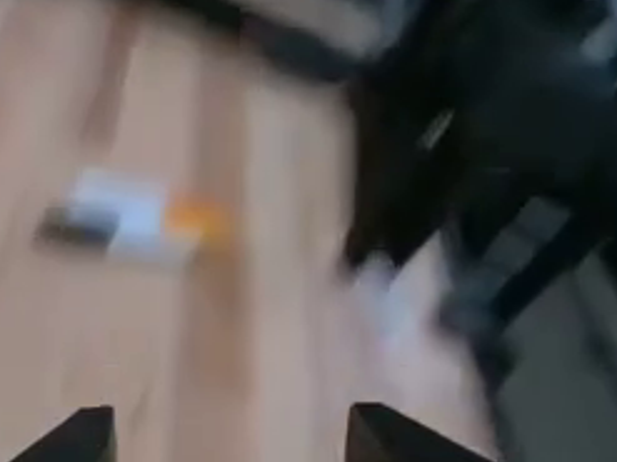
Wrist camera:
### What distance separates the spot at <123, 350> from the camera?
Depth: 14 in.

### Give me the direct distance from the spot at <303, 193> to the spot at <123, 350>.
approx 9 in

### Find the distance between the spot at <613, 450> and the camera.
83 in from the camera.

